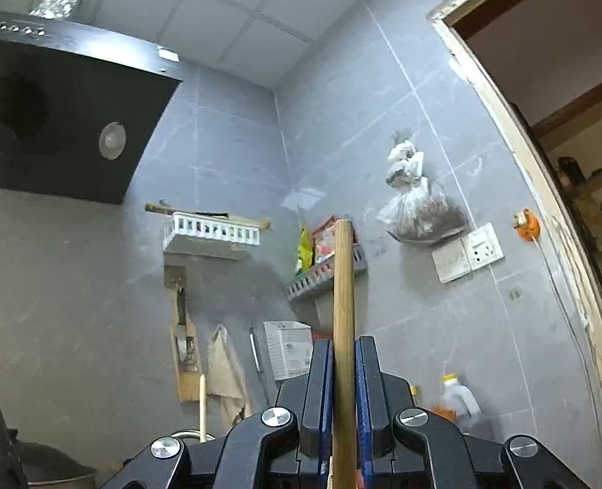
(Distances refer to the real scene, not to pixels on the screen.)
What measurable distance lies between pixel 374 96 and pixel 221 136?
550 millimetres

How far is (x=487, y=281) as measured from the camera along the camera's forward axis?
71.6cm

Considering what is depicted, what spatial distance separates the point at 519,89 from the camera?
1631mm

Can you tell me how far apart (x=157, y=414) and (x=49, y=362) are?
277 mm

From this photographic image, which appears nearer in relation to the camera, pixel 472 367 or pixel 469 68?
pixel 472 367

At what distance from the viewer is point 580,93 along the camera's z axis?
1435 mm

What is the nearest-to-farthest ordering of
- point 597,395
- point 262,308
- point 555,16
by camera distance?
point 597,395, point 262,308, point 555,16

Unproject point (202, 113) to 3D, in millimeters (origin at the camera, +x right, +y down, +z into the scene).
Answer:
(-371, -478, 1222)

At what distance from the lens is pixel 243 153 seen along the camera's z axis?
125.8 cm

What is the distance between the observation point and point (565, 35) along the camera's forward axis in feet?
4.079

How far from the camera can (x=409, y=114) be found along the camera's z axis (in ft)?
3.086

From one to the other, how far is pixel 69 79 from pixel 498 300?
96.1cm

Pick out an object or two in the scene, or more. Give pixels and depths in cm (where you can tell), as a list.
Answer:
- thicker brown wooden chopstick (342, 285): 13.1 cm
- range hood (17, 104)

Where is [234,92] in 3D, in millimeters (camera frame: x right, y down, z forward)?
(-290, -634, 1386)

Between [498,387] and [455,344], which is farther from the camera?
[455,344]

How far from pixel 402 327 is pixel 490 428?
13.79 inches

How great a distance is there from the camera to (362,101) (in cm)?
109.9

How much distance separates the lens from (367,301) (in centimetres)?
98.5
